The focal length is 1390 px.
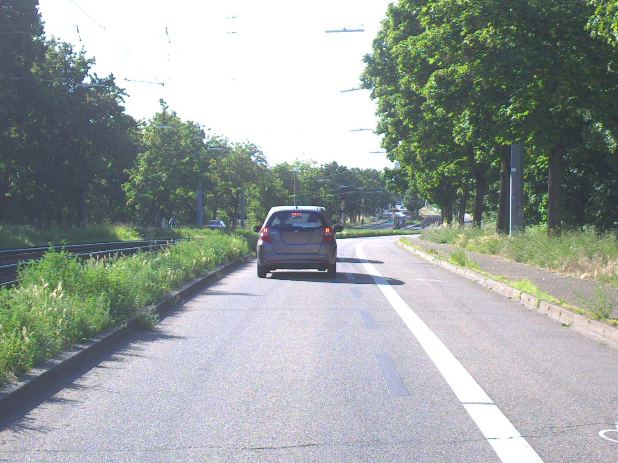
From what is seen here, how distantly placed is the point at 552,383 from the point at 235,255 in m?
21.9

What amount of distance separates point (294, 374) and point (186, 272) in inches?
438

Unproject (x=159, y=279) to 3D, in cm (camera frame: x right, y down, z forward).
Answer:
(-212, 68, 1974)

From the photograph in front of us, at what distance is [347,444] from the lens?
8.69 metres

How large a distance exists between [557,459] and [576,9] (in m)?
19.1

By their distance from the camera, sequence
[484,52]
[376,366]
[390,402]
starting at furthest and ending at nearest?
[484,52] → [376,366] → [390,402]

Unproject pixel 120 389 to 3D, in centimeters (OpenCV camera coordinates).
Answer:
(-152, 127, 1125)

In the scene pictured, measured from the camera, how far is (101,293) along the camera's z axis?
53.2 ft

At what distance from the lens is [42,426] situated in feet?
30.4

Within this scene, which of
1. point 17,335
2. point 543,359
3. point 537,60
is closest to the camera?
point 17,335

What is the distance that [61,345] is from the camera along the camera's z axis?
12335mm

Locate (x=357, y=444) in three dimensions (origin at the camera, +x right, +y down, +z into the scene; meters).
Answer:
(0.30, 1.33, 8.70)

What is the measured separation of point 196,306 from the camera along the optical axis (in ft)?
66.0

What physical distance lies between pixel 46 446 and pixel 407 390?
11.9ft

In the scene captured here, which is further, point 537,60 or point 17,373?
point 537,60

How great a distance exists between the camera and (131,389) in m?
11.3

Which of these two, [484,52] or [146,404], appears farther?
[484,52]

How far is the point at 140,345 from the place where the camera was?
1483 centimetres

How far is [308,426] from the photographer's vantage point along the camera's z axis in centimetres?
933

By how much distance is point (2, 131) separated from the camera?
66.4 meters

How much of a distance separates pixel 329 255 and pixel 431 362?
1488cm

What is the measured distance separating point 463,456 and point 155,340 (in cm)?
735

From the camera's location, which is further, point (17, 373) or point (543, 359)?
point (543, 359)
